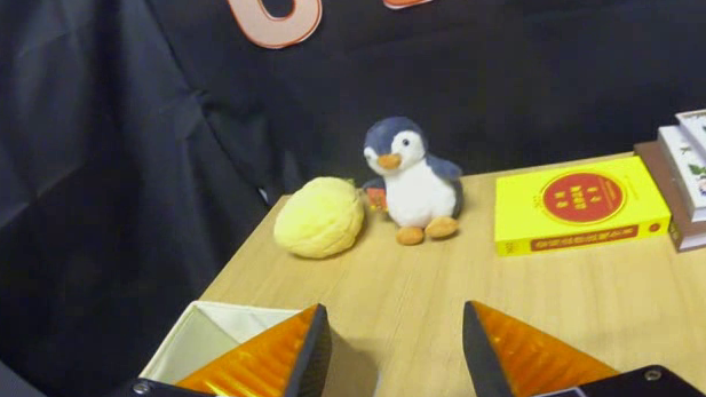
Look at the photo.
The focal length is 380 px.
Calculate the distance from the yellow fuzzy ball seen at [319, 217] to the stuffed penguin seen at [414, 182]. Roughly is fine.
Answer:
Around 172 mm, point to point.
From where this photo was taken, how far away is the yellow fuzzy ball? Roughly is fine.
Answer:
I'd say 612 mm.
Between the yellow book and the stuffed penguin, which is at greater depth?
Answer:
The stuffed penguin is farther.
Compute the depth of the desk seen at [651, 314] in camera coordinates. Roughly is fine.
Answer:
The desk sits about 334 mm away.
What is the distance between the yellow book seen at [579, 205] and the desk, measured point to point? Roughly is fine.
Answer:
I get 227 mm.
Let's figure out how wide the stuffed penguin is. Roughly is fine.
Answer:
About 127 mm.
